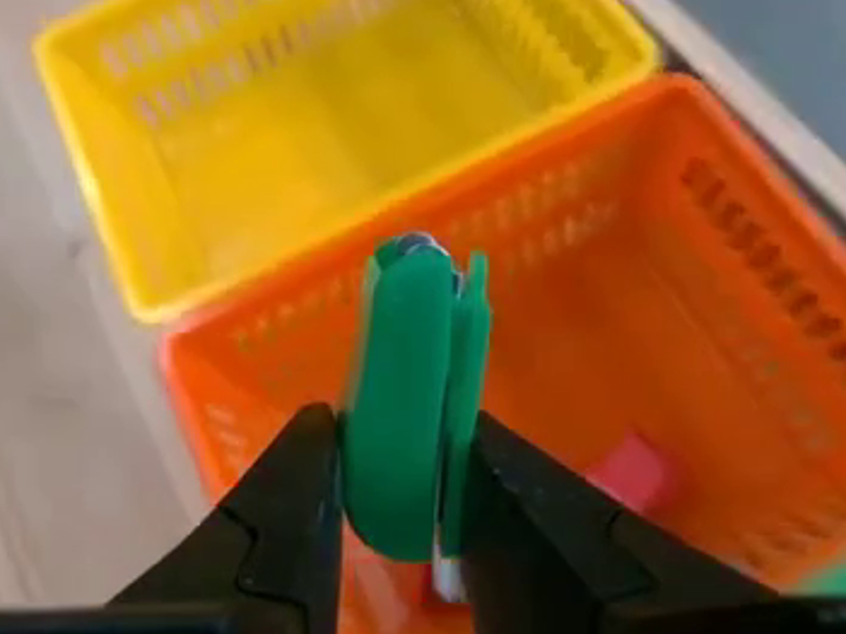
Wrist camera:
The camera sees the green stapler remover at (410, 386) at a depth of 3.5 inches.
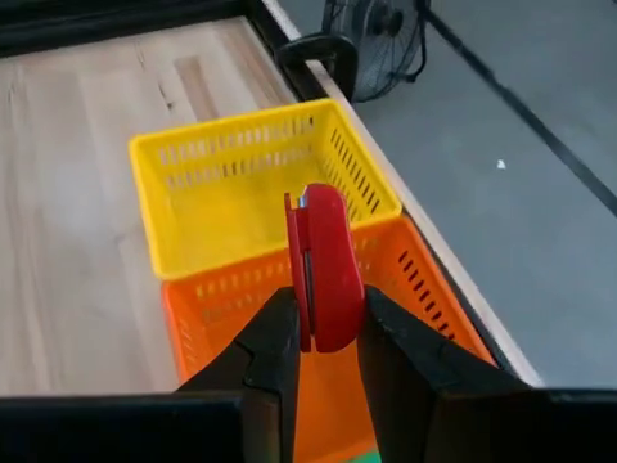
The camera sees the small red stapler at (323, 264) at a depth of 3.8 inches.
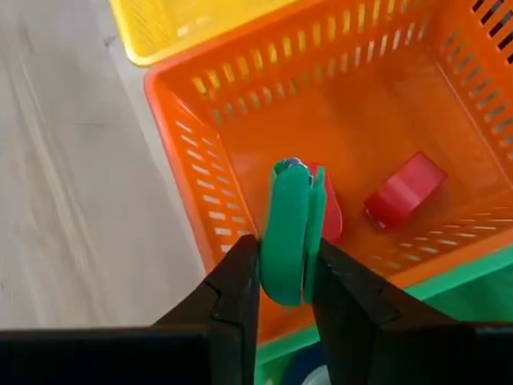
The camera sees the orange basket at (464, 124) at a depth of 6.8 inches.
